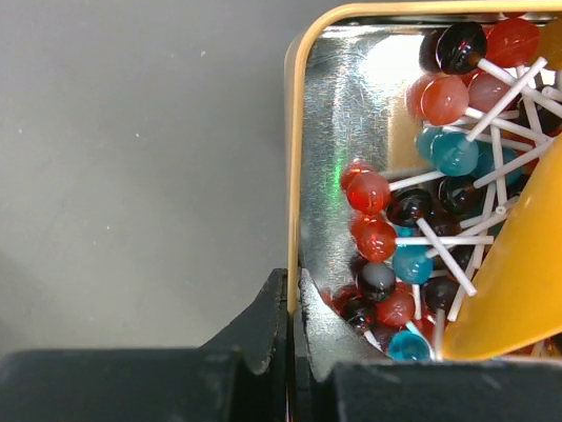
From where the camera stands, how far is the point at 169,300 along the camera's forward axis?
24.1 centimetres

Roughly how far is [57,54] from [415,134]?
0.184 m

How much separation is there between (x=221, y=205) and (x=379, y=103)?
3.84 inches

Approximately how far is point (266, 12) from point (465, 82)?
93 mm

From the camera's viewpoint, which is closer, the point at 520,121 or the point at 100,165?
the point at 520,121

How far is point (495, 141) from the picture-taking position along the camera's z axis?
151 millimetres

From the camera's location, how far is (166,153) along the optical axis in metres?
0.216

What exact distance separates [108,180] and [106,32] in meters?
0.075

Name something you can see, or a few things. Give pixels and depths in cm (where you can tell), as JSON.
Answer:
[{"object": "candies", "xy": [402, 238], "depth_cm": 16.5}, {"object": "open tin", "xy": [295, 132]}]

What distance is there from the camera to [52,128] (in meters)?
0.229

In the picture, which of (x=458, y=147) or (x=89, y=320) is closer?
(x=458, y=147)

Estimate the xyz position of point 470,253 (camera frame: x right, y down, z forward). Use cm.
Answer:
(7.6, 1.7, 16.3)

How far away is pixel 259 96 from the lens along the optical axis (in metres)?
0.197

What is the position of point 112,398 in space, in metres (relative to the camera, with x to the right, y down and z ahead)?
(-0.013, 0.015, 0.032)

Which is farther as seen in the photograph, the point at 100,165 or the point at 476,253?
the point at 100,165

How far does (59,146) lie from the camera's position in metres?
0.231

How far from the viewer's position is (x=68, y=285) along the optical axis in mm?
256

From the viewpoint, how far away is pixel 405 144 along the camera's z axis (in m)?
0.164
